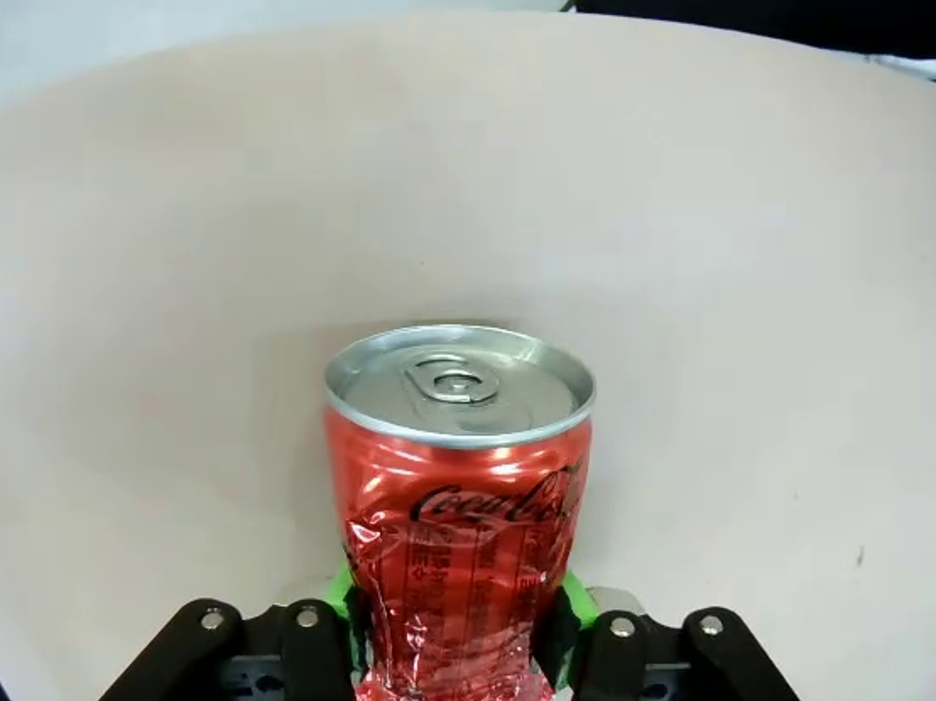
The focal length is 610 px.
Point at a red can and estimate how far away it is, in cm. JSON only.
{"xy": [457, 527], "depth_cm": 11.1}
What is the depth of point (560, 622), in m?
0.121
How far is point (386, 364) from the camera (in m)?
0.127
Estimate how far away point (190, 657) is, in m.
0.095
